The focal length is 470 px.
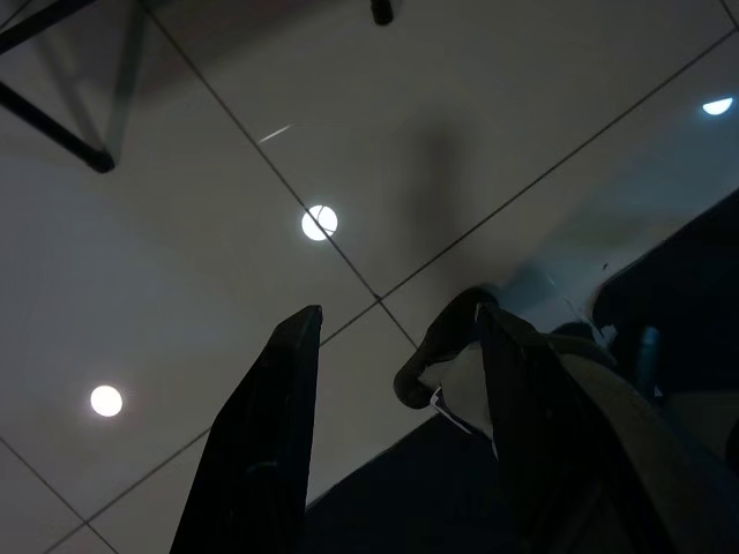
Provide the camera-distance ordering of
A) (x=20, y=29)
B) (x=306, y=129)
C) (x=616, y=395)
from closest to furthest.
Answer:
(x=616, y=395)
(x=20, y=29)
(x=306, y=129)

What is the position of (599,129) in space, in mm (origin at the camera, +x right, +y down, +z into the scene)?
(322, -204, 673)

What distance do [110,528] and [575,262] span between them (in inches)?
31.58

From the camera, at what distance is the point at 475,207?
2.184 ft

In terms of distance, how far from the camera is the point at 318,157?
0.653 meters

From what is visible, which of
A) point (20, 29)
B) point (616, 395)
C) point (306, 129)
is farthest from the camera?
point (306, 129)

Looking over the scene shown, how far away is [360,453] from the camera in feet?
2.259

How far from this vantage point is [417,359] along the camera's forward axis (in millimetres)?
664

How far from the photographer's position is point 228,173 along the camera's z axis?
65.2 cm

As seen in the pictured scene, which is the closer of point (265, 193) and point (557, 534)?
point (557, 534)

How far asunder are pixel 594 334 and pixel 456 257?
24.2 centimetres

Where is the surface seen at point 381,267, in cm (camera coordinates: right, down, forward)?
(0.9, -0.8, 66.9)

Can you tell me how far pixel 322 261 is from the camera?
0.667 metres

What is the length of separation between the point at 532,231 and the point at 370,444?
389mm

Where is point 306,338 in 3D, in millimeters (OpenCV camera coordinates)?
(-13, 13, 92)

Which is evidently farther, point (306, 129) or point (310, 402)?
point (306, 129)

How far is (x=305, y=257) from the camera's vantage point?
0.667 metres

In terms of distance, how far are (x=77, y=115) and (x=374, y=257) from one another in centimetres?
44.3

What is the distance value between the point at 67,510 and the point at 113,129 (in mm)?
566

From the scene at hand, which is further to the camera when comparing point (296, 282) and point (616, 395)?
point (296, 282)

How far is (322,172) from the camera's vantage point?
655 millimetres

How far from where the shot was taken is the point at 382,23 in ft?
2.080

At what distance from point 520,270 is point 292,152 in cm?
36.6
